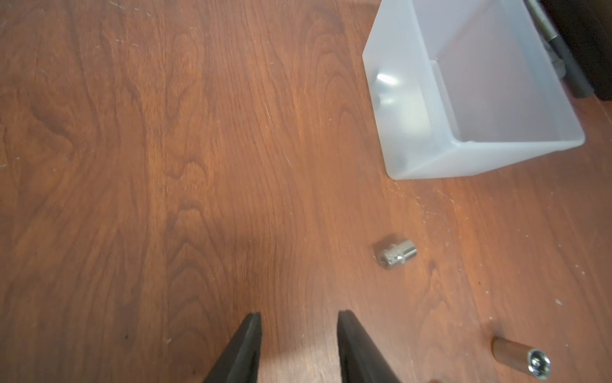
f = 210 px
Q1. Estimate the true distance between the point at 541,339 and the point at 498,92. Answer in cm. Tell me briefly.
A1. As the crow flies, the point at 541,339 to the point at 498,92 is 20.0 centimetres.

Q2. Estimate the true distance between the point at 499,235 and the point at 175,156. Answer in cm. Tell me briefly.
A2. As the crow flies, the point at 499,235 to the point at 175,156 is 28.8 centimetres.

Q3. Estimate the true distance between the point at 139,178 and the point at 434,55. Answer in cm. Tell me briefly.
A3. As the crow flies, the point at 139,178 to the point at 434,55 is 29.9 centimetres.

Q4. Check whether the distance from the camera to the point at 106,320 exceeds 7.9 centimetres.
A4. Yes.

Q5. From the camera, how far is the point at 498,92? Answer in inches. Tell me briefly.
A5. The depth of the point at 498,92 is 7.2 inches.

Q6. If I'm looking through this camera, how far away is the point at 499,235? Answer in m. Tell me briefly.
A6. The distance from the camera to the point at 499,235 is 0.200 metres.

